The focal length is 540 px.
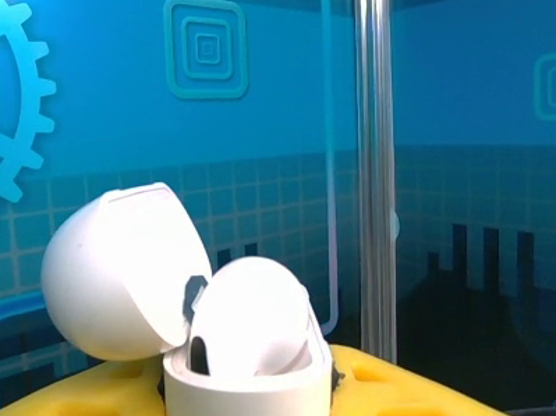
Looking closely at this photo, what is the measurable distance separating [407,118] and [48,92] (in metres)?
0.490

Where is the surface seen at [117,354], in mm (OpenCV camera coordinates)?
(-19, 17, 63)

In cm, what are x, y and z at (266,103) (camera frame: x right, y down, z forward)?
(-1.5, -13.3, 68.4)

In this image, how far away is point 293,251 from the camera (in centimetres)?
73.6

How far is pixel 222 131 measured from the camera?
0.641 m

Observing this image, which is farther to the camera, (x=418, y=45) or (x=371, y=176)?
(x=371, y=176)

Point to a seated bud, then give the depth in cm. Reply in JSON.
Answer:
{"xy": [250, 320], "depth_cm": 6.9}

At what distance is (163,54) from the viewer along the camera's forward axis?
1.901ft

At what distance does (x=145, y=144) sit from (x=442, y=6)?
1.419 ft

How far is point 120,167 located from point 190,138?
9.2 centimetres

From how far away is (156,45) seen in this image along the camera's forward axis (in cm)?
57.2

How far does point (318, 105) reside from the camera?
74.7cm

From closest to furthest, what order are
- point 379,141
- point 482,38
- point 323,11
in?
point 482,38, point 323,11, point 379,141

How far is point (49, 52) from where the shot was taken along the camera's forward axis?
1.626ft

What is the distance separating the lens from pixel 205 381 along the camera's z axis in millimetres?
60

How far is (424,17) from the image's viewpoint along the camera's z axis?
0.734 metres

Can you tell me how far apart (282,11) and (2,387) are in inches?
20.93

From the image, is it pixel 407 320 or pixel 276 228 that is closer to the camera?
pixel 276 228
